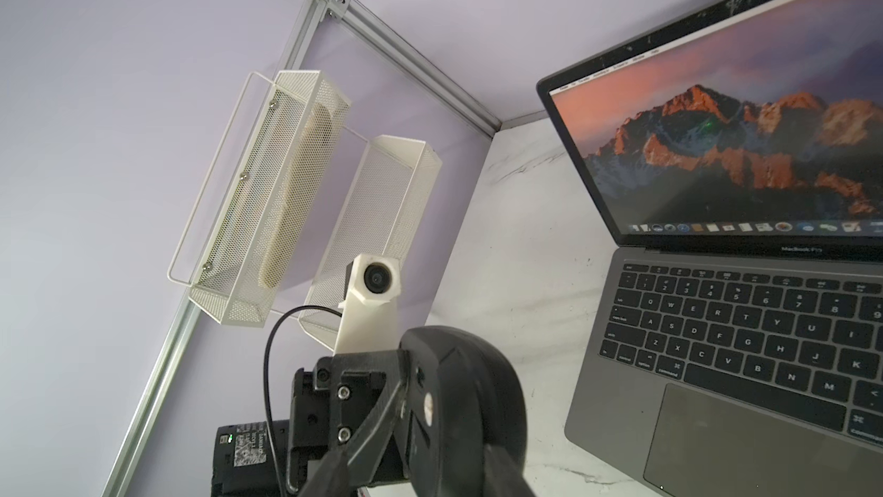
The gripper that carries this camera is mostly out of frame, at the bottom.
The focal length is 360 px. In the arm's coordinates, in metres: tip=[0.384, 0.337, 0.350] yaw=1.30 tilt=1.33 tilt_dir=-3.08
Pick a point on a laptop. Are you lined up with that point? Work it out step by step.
Laptop: pixel (733, 424)
Spot straight below the gripper: (452, 477)
Offset right in the image ~ 0.007 m
Offset up in the image ~ 0.073 m
Image right, in the arm's axes = (cos(yaw), sin(yaw)) = (cos(1.30), sin(1.30)) = (0.267, 0.964)
Image up, in the arm's axes = (-sin(yaw), cos(yaw)) = (-0.964, 0.267)
Move = offset right * image right + offset up * image up = 0.007 * (0.267, 0.964) + 0.073 * (-0.964, 0.267) = (-0.069, 0.026) m
New position = tip + move = (0.384, 0.337) + (-0.069, 0.026) = (0.315, 0.363) m
Distance to move = sqrt((-0.069)**2 + 0.026**2) = 0.074 m
Lined up (within 0.02 m)? 0.074 >= 0.02, so no
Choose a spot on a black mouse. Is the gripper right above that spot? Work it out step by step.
Black mouse: pixel (463, 424)
Spot straight below the gripper: (452, 477)
Offset right in the image ~ 0.007 m
Offset up in the image ~ 0.012 m
Image right, in the arm's axes = (cos(yaw), sin(yaw)) = (cos(1.30), sin(1.30)) = (0.267, 0.964)
Image up, in the arm's axes = (-sin(yaw), cos(yaw)) = (-0.964, 0.267)
Move = offset right * image right + offset up * image up = 0.007 * (0.267, 0.964) + 0.012 * (-0.964, 0.267) = (-0.010, 0.010) m
New position = tip + move = (0.384, 0.337) + (-0.010, 0.010) = (0.374, 0.347) m
Distance to move = sqrt((-0.010)**2 + 0.010**2) = 0.014 m
Lined up (within 0.02 m)? 0.014 < 0.02, so yes
